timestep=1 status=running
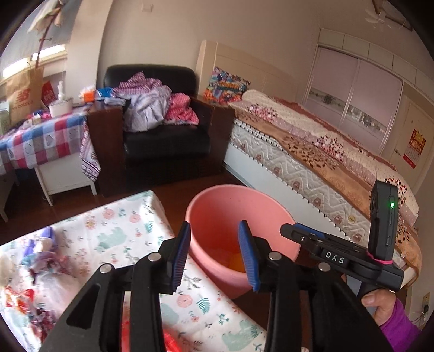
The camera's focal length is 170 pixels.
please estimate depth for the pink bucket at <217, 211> 15.1 in or so.
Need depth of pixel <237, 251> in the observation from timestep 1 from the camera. Maybe 18.7 in.
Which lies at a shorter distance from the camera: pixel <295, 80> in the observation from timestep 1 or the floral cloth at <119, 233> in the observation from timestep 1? That would be the floral cloth at <119, 233> in the observation from timestep 1.
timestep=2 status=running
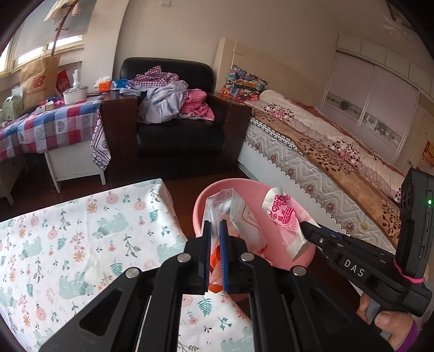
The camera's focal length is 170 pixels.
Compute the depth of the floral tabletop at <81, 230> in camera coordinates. Around 8.0 in.
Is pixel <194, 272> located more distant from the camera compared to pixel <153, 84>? no
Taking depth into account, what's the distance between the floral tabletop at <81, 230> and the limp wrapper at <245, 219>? Close to 10.3 in.
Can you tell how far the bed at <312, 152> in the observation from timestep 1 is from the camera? I'd estimate 32.9 in.
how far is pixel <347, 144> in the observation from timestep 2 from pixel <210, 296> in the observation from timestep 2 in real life Looks like 44.5 in.
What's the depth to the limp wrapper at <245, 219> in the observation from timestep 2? 4.9 in, roughly.
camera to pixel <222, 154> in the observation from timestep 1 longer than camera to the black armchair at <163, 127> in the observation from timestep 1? yes
